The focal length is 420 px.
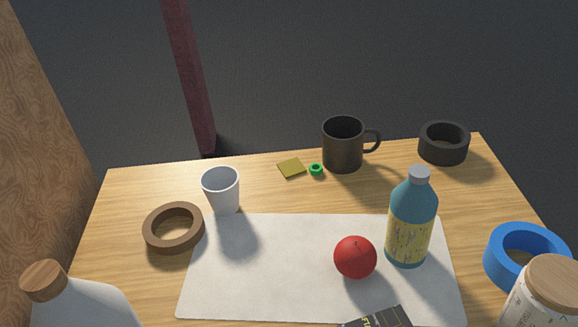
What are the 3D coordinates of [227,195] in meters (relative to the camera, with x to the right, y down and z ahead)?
(-0.109, 0.057, 0.737)

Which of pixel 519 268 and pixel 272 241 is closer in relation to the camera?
pixel 519 268

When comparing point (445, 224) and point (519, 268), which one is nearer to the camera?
point (519, 268)

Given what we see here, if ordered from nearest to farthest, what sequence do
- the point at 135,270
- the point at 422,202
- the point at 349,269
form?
the point at 422,202 < the point at 349,269 < the point at 135,270

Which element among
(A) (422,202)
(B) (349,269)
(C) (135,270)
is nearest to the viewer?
(A) (422,202)

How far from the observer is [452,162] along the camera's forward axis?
83.4cm

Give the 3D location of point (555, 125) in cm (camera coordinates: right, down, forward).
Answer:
(133.4, -19.0, 209.4)

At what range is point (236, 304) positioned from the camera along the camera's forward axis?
640 mm

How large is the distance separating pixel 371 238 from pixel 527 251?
0.810 ft

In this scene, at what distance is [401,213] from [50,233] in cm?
59.9

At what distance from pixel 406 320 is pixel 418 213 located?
5.88 inches

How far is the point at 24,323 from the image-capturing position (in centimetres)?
64.3

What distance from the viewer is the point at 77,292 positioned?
346mm

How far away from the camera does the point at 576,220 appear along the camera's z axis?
1.638 m

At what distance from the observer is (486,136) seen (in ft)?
6.779

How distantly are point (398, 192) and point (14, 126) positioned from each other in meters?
0.607

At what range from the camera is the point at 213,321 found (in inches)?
24.51

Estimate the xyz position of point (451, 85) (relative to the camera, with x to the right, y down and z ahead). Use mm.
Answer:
(951, -456, 2444)

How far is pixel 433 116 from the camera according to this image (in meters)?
2.221

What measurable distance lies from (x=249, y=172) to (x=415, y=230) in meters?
0.386

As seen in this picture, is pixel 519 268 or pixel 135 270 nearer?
pixel 519 268

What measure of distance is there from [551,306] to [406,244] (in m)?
0.201

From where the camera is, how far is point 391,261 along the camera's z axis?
674 millimetres
